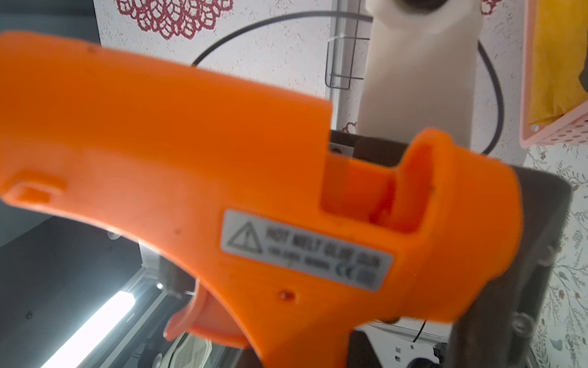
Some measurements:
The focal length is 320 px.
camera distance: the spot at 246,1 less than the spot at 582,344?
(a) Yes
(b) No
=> (b)
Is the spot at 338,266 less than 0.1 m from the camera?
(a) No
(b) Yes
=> (b)
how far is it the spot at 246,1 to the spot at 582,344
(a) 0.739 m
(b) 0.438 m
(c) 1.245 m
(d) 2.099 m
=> (a)
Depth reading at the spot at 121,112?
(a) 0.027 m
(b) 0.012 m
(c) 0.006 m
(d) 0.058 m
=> (d)
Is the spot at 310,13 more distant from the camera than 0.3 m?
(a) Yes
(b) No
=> (a)
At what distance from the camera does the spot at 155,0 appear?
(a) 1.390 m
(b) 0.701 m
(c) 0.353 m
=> (b)
